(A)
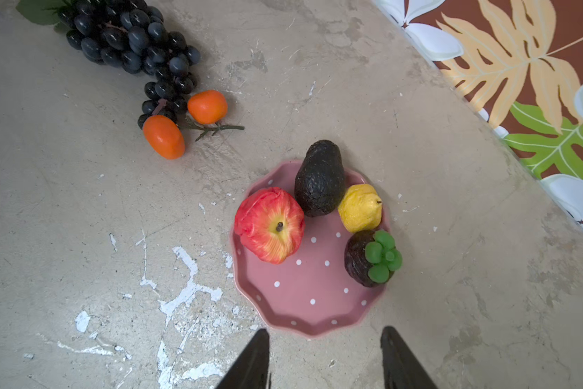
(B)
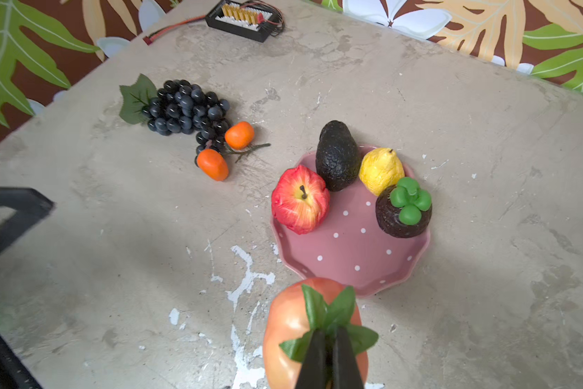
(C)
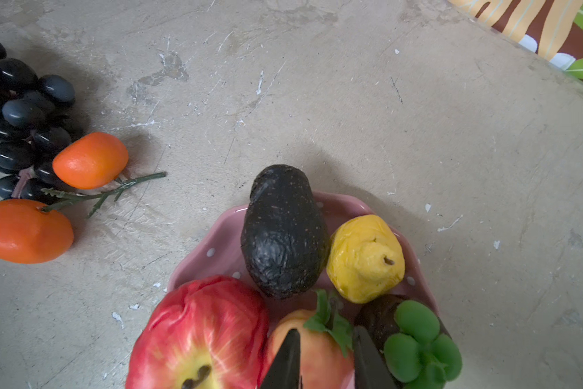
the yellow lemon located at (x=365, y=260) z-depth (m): 0.138
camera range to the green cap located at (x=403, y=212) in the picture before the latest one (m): 0.245
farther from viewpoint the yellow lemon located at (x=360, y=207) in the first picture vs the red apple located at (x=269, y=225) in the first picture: yellow lemon
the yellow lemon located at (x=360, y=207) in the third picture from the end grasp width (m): 0.052
